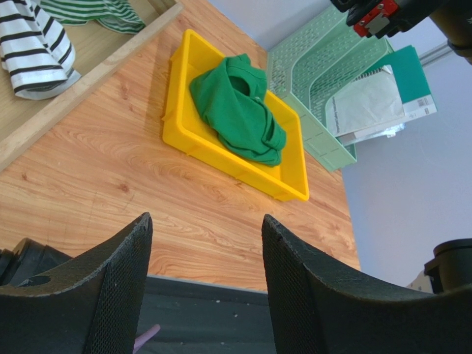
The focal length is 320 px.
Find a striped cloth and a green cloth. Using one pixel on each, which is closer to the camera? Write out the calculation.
Striped cloth: pixel (37, 49), depth ≈ 36.4 cm
Green cloth: pixel (229, 89), depth ≈ 61.1 cm
Depths: 36.4 < 61.1
Answer: striped cloth
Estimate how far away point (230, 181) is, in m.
0.641
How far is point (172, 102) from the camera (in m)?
0.546
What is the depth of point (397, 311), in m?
0.045
